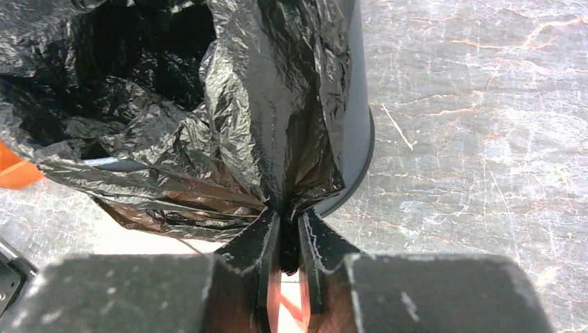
**how far is the spot at pixel [469, 218] from the spot at pixel [191, 295] in real life
Report lengths in inches. A rough figure will do. Reply in plain English.**
The 3D distance between the spot at pixel [191, 295] and the spot at pixel [469, 218] comes to 14 inches.

**Could you check if the spot at pixel [191, 295] is closer to the camera than 2 inches? (Y/N)**
Y

**How far away does the spot at pixel [128, 57] sit from the point where this was shot in inches? A rough figure will do. Reply in plain English.**
The depth at the spot at pixel [128, 57] is 8 inches.

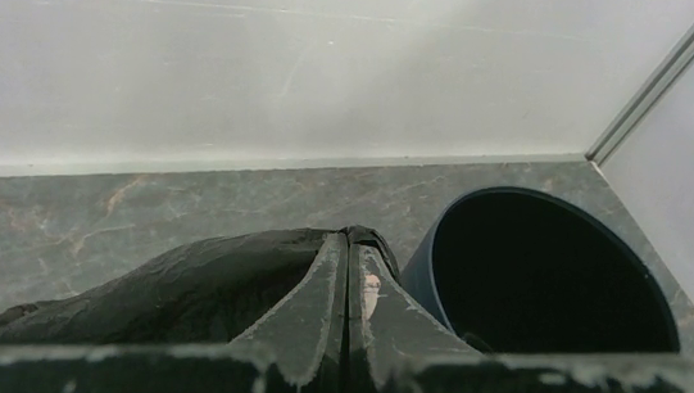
**how far is the spot at pixel [236, 25] from the spot at pixel [91, 188] in real life
Report lengths in inches. A rough figure will do. Reply in plain English.**
The 3D distance between the spot at pixel [91, 188] and the spot at pixel [236, 25] comes to 11 inches.

**Could you check if the spot at pixel [482, 87] is closer to the camera than 60 inches? (Y/N)**
Y

**How far away does the spot at pixel [199, 159] sit from the point where this was shot in inches? A rough figure will do. Reply in plain English.**
The depth at the spot at pixel [199, 159] is 30 inches.

